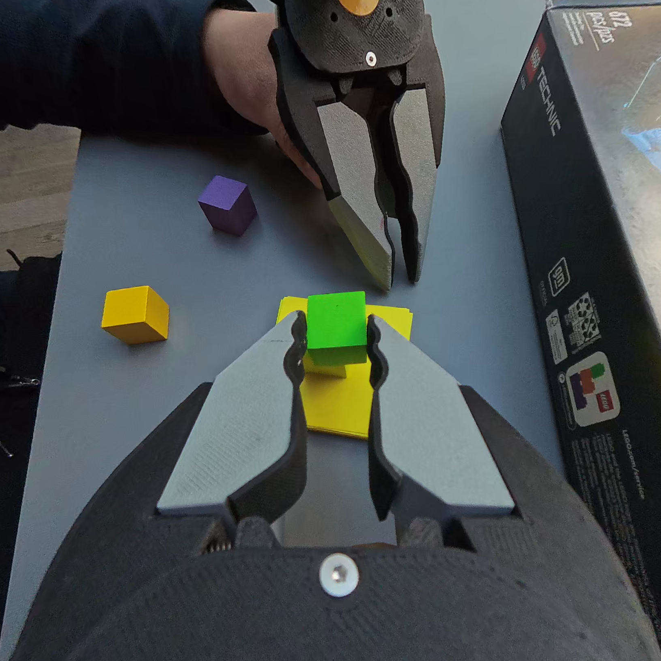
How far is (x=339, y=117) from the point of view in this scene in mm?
171

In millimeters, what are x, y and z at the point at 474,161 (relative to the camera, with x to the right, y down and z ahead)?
(112, -129, 260)

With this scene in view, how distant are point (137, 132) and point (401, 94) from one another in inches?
9.48

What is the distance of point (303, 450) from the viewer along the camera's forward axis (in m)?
0.079

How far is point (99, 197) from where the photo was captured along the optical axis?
0.885 feet

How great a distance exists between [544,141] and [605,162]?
0.059 meters

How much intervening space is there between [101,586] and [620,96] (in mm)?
275

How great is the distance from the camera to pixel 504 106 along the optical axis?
285 millimetres

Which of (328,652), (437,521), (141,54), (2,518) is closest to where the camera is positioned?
(328,652)

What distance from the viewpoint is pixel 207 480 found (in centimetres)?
6.6

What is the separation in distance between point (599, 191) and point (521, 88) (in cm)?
13.8

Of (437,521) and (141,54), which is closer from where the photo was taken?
(437,521)

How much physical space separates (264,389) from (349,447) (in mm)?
98

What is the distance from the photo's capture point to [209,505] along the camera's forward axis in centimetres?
6.2

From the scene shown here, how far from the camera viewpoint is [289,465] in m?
0.070

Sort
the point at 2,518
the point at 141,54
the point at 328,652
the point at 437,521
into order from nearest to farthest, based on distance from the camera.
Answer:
the point at 328,652
the point at 437,521
the point at 141,54
the point at 2,518

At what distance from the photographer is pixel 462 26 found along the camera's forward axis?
34.1 cm

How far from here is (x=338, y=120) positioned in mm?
171

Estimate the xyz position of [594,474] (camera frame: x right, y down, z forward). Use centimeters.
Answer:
(11.7, 6.4, 13.8)

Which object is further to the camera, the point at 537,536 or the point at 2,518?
the point at 2,518

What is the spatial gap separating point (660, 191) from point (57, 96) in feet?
1.308

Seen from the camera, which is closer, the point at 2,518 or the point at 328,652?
the point at 328,652

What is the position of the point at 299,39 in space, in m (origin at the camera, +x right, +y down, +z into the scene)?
(-0.014, -0.129, 0.156)
